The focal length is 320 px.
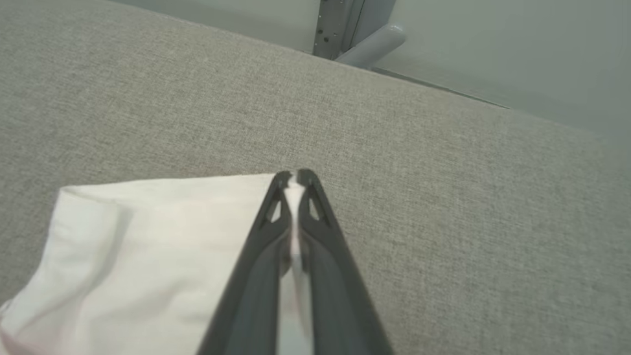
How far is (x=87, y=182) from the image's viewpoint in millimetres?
137

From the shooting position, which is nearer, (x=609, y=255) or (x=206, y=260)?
(x=206, y=260)

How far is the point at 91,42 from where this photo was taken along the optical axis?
6.90 inches

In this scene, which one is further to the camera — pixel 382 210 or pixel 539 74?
pixel 539 74

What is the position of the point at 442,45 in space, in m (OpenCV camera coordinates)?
(0.188, -0.195, 0.478)

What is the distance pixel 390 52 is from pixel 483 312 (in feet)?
1.431

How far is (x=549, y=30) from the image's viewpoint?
16.55 inches

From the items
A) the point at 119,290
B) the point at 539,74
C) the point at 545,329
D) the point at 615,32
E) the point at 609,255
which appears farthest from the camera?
the point at 539,74

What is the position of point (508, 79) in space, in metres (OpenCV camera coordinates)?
(0.296, -0.151, 0.507)

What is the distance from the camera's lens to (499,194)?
0.178 meters

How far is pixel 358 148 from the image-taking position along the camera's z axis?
0.573ft

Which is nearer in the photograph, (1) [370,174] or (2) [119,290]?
(2) [119,290]

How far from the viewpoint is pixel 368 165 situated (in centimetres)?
17.1

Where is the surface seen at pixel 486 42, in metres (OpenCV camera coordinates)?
(0.240, -0.190, 0.458)

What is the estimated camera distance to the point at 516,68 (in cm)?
48.7

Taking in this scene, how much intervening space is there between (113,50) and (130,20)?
34mm

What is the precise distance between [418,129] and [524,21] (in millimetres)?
353

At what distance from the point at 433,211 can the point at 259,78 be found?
121mm

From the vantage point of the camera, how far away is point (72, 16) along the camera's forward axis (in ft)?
0.606

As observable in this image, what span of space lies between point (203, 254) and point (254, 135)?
6.6 cm

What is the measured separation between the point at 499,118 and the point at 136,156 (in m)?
0.215

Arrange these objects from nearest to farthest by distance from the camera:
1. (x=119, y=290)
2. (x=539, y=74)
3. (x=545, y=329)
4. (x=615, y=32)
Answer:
(x=119, y=290) → (x=545, y=329) → (x=615, y=32) → (x=539, y=74)

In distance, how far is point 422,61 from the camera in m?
0.507
